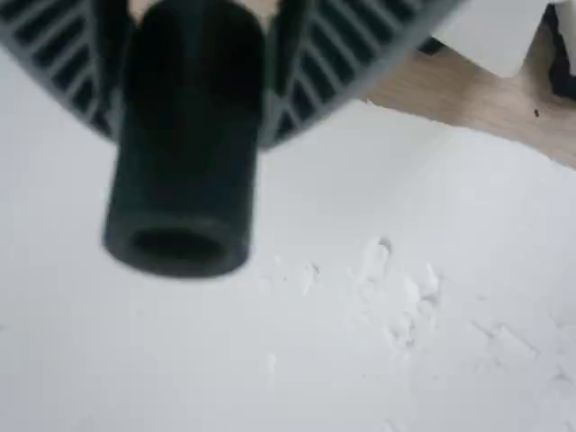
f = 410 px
How far into the scene is point column 15, row 76, counting from the camera (millimetres)?
Maybe 220 mm.
Let me know the depth of point column 526, row 70. Answer in millimetres.
Estimated at 255 mm.
Work out how far point column 15, row 76 is from point column 526, row 70. Answer in millimetres.
Just about 298 mm.
